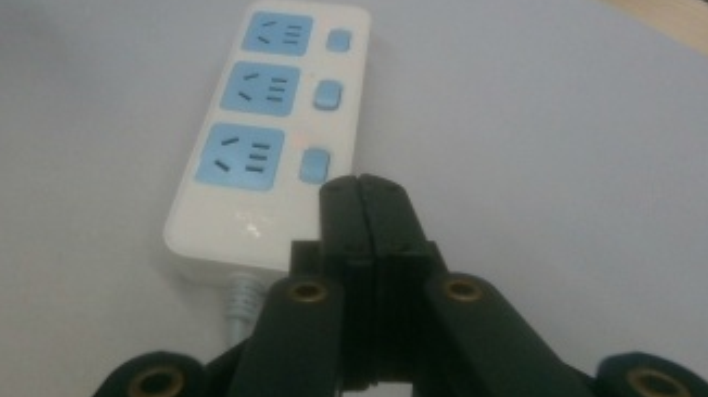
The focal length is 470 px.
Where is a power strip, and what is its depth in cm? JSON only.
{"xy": [274, 148], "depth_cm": 21.1}
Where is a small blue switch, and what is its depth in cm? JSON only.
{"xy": [315, 163], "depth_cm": 20.7}
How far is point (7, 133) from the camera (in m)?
0.252
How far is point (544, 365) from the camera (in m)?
0.056
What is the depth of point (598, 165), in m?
0.245
